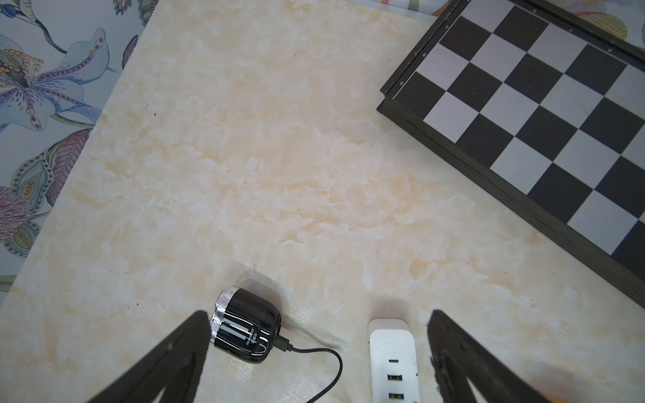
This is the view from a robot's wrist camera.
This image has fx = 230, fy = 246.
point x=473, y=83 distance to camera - 0.215 m
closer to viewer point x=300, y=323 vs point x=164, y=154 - point x=300, y=323
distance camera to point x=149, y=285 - 0.276 m
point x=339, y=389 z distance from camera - 0.228 m
